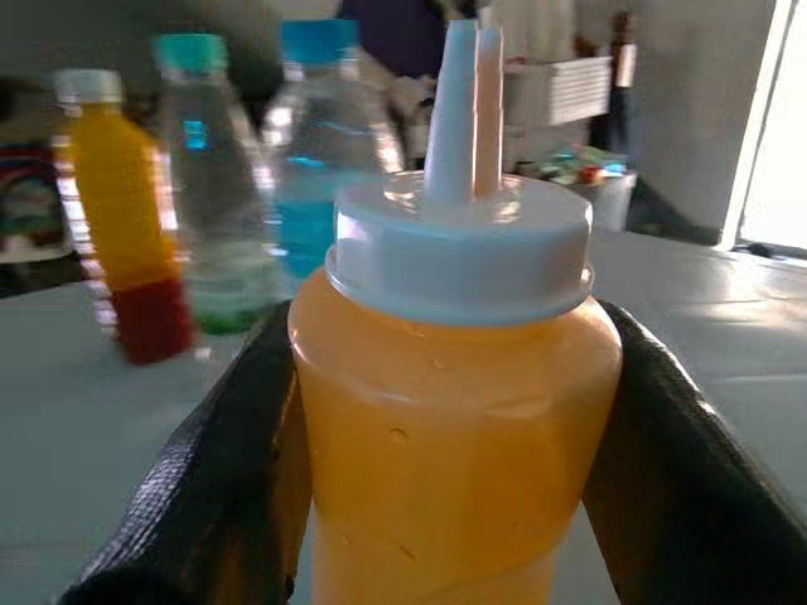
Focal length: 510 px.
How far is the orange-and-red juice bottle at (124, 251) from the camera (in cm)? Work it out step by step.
Physical span ≈ 19.7 cm
Edges: (88, 69), (147, 362)
Span in the image = √((147 - 88)² + (362 - 69)²) = 299 px
Depth = focal length · physical span / span in the image = 510 · 19.7 / 299 = 33.6 cm
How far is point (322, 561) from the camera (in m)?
0.083
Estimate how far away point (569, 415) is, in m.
0.062
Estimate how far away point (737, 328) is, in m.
0.386
